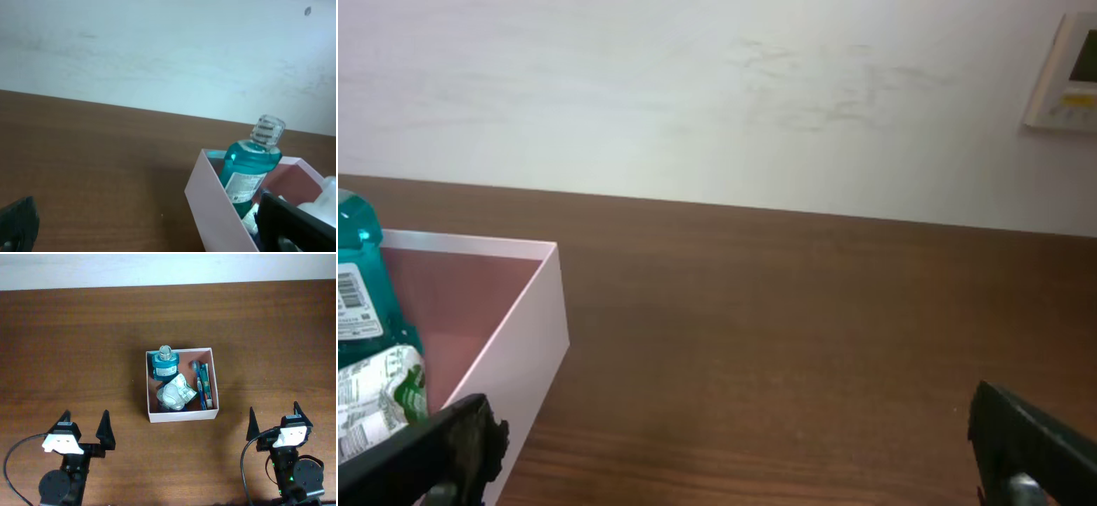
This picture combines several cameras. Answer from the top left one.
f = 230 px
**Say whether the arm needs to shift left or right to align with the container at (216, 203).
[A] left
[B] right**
B

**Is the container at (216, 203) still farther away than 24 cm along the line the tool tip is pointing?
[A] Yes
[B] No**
B

